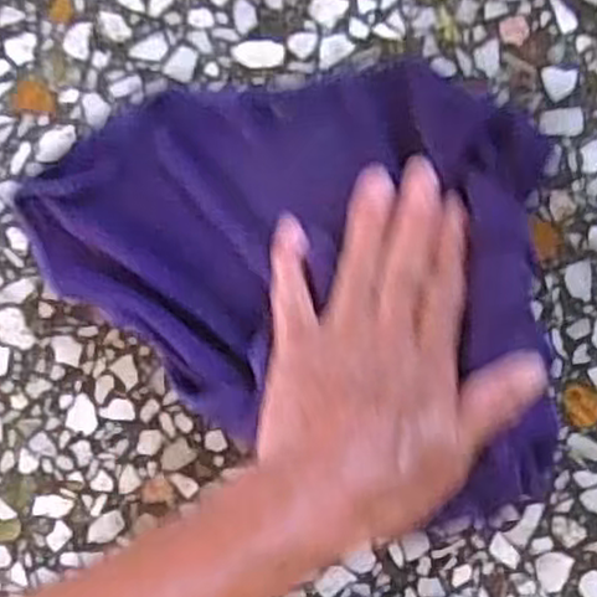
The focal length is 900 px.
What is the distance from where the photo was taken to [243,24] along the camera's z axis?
1.451 ft

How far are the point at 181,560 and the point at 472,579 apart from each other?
163 mm

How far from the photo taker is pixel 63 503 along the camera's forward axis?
1.422ft

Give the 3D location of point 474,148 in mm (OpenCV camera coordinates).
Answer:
(79, -67, 407)

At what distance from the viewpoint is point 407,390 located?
378 millimetres

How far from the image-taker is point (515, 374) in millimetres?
386

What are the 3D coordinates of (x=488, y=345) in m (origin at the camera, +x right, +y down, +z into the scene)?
(0.083, 0.021, 0.392)

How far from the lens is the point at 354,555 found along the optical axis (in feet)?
1.35

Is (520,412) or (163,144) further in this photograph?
(163,144)

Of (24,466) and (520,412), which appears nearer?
(520,412)

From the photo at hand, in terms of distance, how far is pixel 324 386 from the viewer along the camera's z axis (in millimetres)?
378

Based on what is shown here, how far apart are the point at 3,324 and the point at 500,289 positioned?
238 millimetres

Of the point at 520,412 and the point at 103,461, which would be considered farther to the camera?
the point at 103,461

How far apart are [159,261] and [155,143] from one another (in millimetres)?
58

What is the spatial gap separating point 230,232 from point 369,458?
0.13 meters

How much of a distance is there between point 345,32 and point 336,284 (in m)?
0.12

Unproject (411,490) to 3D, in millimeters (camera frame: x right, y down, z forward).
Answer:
(46, 79, 364)

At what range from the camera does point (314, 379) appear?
0.38 meters

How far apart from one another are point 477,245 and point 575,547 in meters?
0.14

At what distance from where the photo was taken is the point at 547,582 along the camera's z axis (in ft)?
1.31

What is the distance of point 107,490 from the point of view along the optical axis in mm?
431
